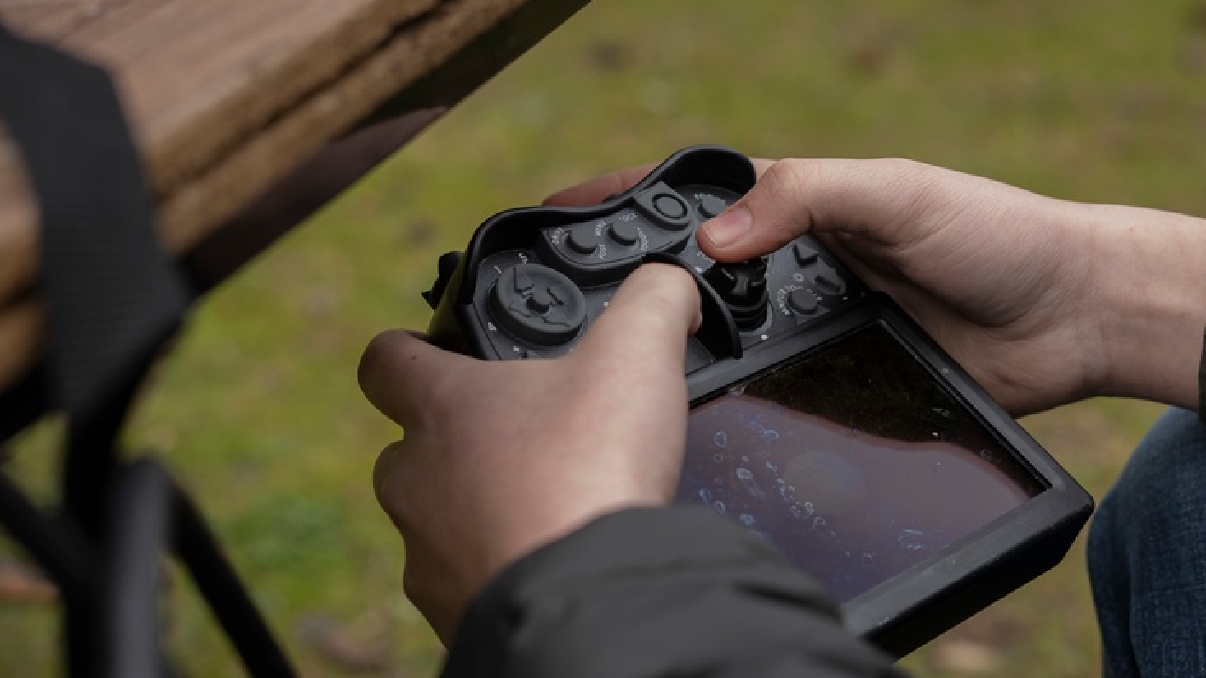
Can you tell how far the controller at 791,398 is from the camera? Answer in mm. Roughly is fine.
665
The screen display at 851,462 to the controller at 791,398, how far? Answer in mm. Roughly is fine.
28
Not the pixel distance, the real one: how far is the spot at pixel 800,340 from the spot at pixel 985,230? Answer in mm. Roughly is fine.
92
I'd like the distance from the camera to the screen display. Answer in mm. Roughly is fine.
655
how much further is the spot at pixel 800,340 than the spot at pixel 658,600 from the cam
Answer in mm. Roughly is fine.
172
